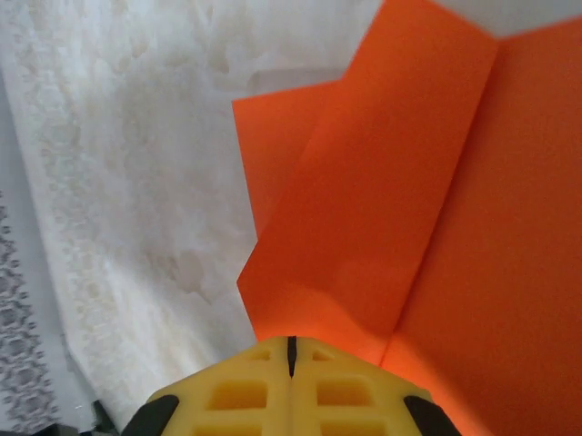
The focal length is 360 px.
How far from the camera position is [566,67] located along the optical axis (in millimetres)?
61

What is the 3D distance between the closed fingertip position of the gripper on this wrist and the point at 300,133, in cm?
6.2

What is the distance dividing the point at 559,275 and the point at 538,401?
0.03m

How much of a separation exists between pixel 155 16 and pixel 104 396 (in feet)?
1.62

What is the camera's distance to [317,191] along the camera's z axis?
0.09 meters

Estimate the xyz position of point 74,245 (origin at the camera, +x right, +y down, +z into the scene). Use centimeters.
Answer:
(-24.7, 2.7, 40.3)

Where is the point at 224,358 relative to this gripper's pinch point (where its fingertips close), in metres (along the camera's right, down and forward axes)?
(-0.035, 0.036, 0.092)

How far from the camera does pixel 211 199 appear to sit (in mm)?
159

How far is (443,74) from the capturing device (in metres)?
0.07

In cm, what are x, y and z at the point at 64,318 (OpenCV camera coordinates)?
(-37.8, 16.1, 59.0)

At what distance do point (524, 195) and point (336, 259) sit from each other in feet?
0.14

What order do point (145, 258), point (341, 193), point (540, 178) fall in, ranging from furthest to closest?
1. point (145, 258)
2. point (341, 193)
3. point (540, 178)

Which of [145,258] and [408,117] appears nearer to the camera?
[408,117]

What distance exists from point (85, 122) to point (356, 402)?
0.947 ft

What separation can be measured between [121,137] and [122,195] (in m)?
0.04

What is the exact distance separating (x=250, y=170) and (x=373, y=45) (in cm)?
6.4

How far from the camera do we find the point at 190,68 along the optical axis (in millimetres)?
149

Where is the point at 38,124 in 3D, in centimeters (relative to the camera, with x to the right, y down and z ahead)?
(-29.1, -11.2, 40.8)

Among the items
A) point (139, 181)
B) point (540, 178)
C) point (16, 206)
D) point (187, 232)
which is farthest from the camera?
point (16, 206)

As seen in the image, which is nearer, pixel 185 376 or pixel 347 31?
pixel 347 31

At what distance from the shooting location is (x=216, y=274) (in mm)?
171

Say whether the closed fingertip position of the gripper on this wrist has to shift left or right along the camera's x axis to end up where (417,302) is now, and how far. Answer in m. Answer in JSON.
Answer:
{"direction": "right", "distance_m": 0.030}

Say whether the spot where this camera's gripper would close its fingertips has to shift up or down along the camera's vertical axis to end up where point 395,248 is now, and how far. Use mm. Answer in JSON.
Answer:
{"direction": "up", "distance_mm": 29}

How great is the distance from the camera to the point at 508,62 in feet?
0.22

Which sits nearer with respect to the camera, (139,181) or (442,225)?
(442,225)

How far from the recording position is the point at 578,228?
63 millimetres

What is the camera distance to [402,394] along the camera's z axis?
6.4 cm
